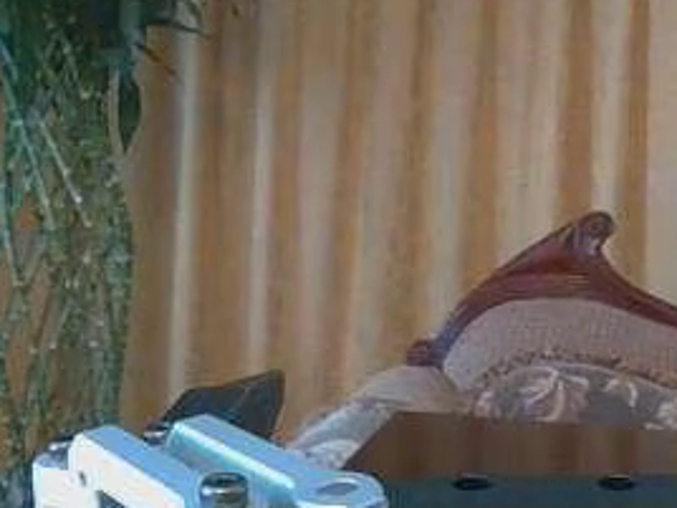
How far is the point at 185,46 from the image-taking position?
2541mm

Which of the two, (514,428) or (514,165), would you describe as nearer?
(514,428)

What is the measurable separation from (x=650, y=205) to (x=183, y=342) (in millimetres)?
1204

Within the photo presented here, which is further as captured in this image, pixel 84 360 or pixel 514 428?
pixel 84 360

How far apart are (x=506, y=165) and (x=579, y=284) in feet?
2.08

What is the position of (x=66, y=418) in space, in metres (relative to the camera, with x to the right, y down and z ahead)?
(-0.505, 0.305, 2.001)

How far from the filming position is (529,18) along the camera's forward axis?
231.1 centimetres

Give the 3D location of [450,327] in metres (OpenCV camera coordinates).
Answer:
(0.214, 0.135, 1.868)

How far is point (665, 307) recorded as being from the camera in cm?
178.2

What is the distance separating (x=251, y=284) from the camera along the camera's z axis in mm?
2533

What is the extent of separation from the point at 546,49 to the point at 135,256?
1159mm

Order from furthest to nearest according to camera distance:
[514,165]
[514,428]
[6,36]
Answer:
1. [514,165]
2. [6,36]
3. [514,428]

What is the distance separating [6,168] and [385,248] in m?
0.93

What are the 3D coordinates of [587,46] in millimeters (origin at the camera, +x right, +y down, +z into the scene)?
(592, -492, 2280)

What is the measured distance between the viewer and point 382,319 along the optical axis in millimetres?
2503

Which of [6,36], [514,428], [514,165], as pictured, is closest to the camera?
[514,428]

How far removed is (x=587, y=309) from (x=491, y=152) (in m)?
0.70

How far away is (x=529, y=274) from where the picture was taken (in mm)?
1824

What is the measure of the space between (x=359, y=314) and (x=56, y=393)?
2.451ft

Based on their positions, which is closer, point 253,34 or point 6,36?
point 6,36

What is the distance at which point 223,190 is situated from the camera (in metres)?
2.55

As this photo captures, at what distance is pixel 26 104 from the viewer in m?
1.90

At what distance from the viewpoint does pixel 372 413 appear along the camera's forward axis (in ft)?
5.04
